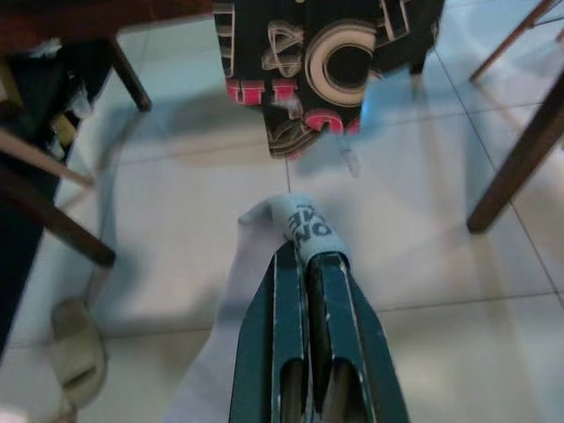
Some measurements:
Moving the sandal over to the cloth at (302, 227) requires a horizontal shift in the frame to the right.
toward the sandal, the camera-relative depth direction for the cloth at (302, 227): farther
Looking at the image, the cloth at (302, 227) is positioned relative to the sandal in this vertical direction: up.
